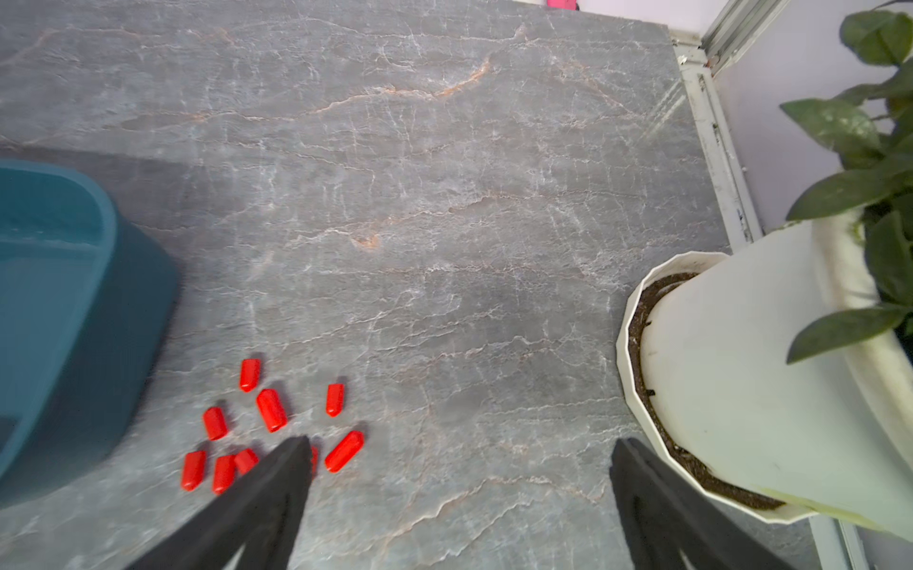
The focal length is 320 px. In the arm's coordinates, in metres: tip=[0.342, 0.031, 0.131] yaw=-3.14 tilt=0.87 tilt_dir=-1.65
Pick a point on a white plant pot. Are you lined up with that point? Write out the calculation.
White plant pot: at (781, 426)
Spot straight below the gripper: (441, 441)
Gap right in the image ≈ 0.150 m
Gap up in the image ≈ 0.010 m
Image right, in the arm's axes = (cos(yaw), sin(yaw)) = (cos(-3.14), sin(-3.14)) = (-1.000, -0.002)
Image up, in the arm's axes = (-sin(yaw), cos(yaw)) = (0.002, -1.000)
Move = gap right × image right + gap up × image up = 0.150 × (-1.000, -0.002) + 0.010 × (0.002, -1.000) = (-0.150, -0.010) m
Goal = tip + move = (0.342, 0.031) + (-0.150, -0.010) = (0.192, 0.021) m
Length of the move = √((-0.150)² + (-0.010)²) = 0.150 m
Lined up (within 0.02 m)? 0.150 ≥ 0.02, so no
